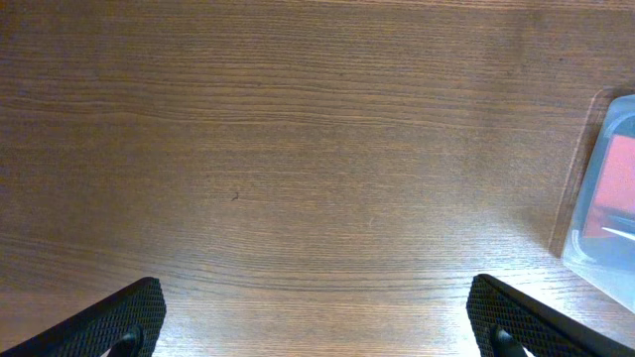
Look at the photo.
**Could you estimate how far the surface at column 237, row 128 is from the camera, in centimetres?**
29.5 cm

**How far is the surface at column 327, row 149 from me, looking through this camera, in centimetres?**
29.8 cm

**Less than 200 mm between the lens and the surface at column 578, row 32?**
nope

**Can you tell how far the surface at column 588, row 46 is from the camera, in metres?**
0.285 m

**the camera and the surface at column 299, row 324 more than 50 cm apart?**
nope

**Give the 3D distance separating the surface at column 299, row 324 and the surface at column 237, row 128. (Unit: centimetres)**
20.4 cm

